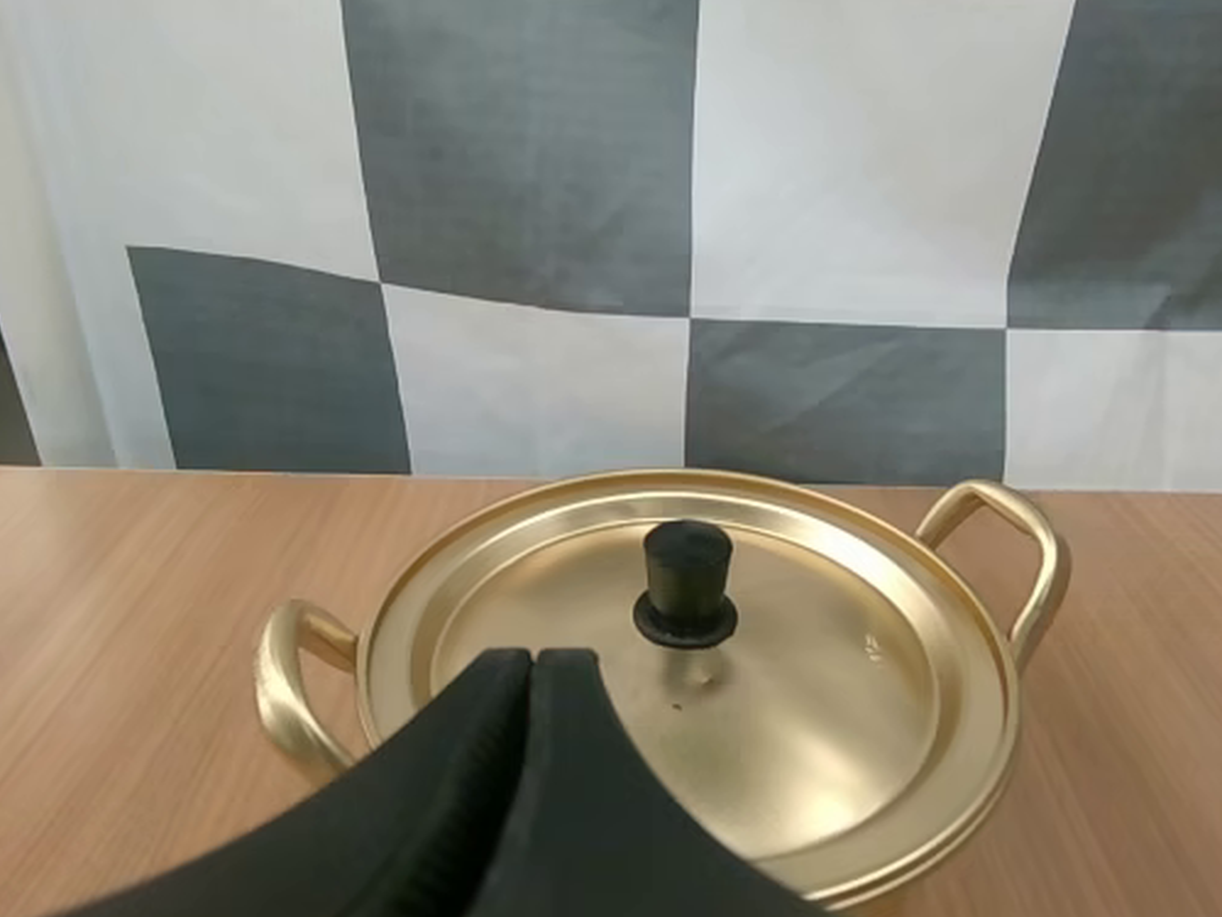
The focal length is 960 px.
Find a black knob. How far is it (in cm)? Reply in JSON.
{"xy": [685, 610], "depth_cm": 24.3}
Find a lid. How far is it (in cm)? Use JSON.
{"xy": [810, 681], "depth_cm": 24.1}
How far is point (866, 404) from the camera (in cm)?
46.5
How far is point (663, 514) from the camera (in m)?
0.319
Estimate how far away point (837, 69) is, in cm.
42.0
